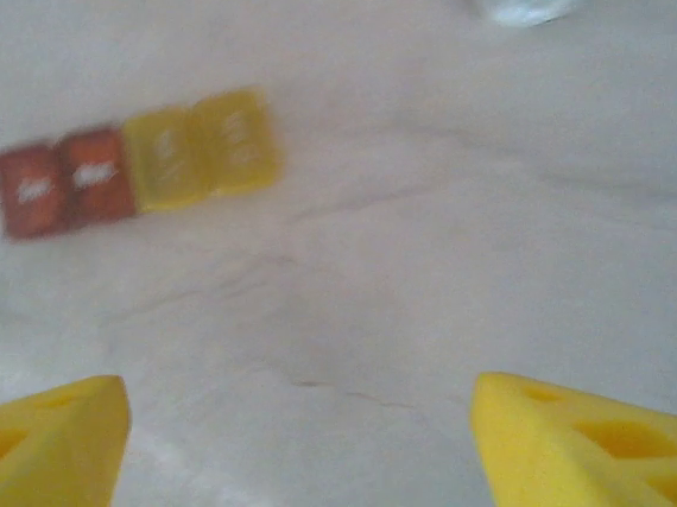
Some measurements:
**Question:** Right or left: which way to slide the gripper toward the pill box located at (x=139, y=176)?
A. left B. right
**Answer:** A

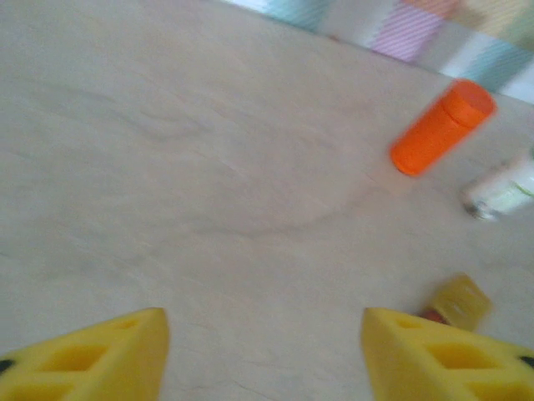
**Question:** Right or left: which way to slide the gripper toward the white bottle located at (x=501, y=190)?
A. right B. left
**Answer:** A

